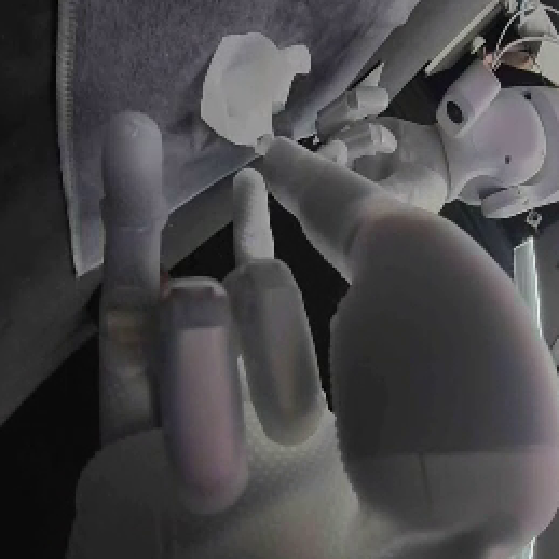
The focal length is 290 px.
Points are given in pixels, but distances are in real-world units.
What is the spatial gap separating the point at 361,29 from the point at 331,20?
0.206 ft

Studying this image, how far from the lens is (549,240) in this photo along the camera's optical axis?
1.843 metres

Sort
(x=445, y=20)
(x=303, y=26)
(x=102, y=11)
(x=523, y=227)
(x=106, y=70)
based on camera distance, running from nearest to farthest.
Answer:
(x=102, y=11) < (x=106, y=70) < (x=303, y=26) < (x=445, y=20) < (x=523, y=227)

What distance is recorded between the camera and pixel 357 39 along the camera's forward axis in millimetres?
228

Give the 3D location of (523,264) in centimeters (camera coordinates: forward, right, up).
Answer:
(197.2, 213.7, 7.4)

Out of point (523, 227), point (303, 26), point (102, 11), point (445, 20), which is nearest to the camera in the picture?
point (102, 11)

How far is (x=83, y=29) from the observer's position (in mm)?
68

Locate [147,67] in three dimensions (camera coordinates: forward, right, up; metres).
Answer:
(0.106, -0.059, 0.071)

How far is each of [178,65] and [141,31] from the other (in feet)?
0.103

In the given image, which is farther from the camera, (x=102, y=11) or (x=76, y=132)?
(x=76, y=132)

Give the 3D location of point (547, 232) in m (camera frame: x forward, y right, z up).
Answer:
(1.903, 2.429, 0.312)

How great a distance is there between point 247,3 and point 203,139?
92 millimetres

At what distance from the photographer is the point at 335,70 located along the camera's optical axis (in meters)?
0.258

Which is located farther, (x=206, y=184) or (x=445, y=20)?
(x=445, y=20)

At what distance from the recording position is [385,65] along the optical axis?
36.6 cm

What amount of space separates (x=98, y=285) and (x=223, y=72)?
0.641 feet

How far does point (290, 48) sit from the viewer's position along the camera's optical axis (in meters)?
0.169

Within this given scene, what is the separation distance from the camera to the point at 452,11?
33.7cm

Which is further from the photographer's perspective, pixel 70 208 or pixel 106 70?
pixel 70 208

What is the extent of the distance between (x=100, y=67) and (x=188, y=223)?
23.6 centimetres

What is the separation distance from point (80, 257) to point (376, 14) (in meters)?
0.287

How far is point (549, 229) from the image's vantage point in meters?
1.886

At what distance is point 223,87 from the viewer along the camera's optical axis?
15.1 centimetres
